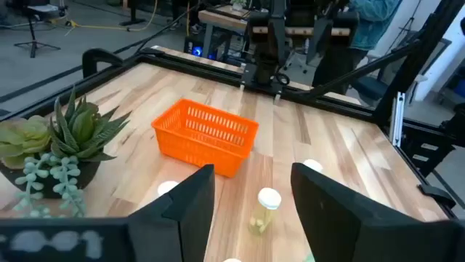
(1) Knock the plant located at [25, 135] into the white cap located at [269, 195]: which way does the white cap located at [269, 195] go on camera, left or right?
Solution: Right
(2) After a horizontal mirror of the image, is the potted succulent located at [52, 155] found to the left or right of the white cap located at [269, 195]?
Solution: Right
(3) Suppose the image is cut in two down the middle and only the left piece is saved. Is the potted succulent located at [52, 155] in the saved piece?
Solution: Yes
